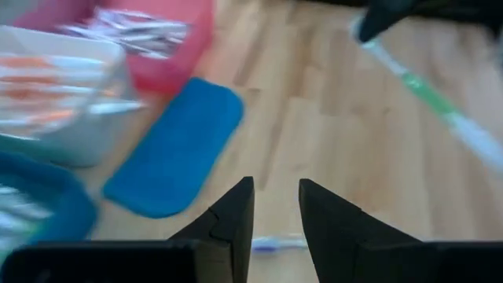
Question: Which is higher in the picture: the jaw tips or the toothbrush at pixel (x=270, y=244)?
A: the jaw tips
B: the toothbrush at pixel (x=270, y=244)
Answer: A

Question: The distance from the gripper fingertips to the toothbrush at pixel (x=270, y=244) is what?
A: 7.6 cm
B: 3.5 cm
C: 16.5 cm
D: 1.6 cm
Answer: C

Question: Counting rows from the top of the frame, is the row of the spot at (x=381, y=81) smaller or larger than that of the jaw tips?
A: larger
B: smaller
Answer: B

